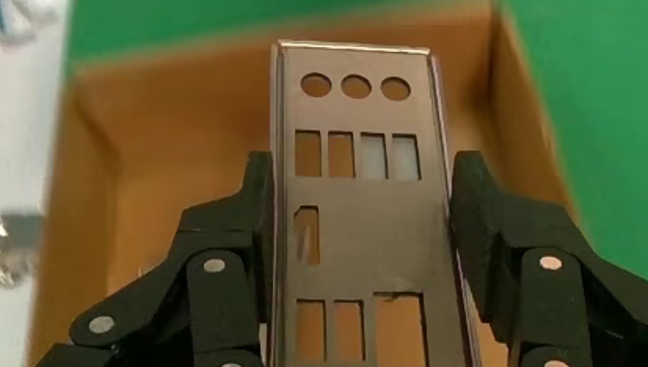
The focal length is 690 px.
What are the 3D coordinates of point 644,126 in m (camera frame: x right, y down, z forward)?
(0.142, -0.026, 0.303)

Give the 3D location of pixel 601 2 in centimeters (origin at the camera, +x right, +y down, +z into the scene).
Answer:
(13.8, -9.0, 33.6)

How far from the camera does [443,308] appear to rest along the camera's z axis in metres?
0.151

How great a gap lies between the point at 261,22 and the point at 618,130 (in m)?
0.184

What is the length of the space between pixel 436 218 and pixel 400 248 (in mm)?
12

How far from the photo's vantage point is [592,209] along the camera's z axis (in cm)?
28.9

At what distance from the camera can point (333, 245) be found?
0.516ft

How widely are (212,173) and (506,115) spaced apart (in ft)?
0.458

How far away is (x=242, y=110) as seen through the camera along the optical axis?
0.321 meters

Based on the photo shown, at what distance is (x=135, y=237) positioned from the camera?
0.318 meters

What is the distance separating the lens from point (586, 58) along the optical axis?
32.2cm

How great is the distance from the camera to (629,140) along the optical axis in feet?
0.988

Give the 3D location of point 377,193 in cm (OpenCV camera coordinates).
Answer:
(1.3, 0.2, 16.5)

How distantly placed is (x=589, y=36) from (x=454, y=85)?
0.072 m

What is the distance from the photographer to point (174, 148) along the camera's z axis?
0.332 metres

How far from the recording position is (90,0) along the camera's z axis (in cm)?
38.5

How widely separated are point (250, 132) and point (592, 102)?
16.1 cm
